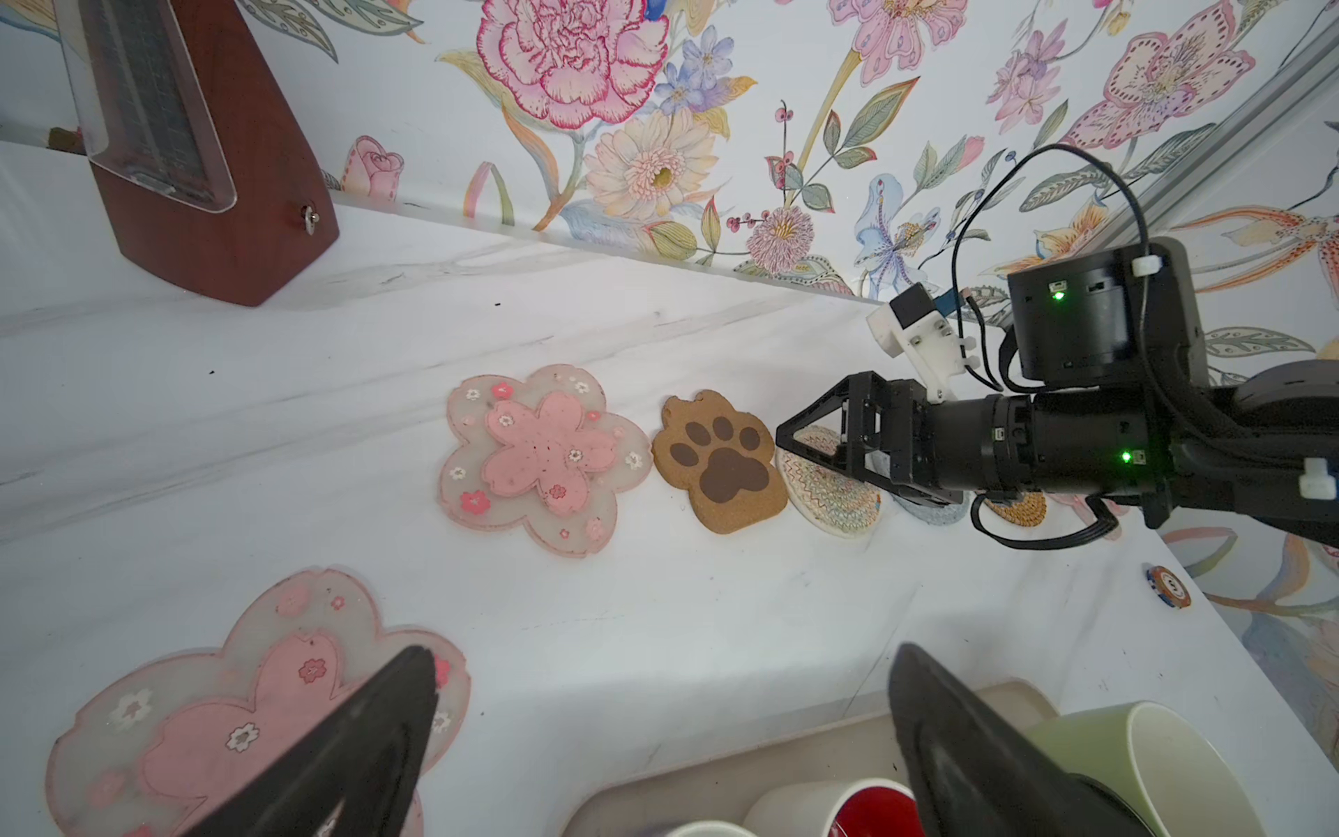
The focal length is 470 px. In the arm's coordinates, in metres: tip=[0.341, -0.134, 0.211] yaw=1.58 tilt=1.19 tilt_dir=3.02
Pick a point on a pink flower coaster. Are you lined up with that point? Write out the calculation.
Pink flower coaster: pixel (541, 466)
Where the gripper would land if it went straight down: (533, 772)
Error right in the picture ~ -0.022 m
Error up in the picture ~ 0.167 m
Picture right, in the arm's axes = (cos(yaw), sin(yaw)) = (cos(1.58), sin(1.58)) = (-0.009, 1.000)
Picture up, in the arm's axes = (-sin(yaw), cos(yaw)) = (-1.000, -0.009)
Move = error right * picture right + error up * picture up = -0.022 * (-0.009, 1.000) + 0.167 * (-1.000, -0.009) = (-0.167, -0.024) m
Goal = tip + move = (0.341, -0.134) + (-0.167, -0.024) = (0.174, -0.158) m
Distance to move = sqrt((-0.167)**2 + (-0.024)**2) = 0.169 m
Lined up (within 0.02 m)? 0.169 >= 0.02, so no
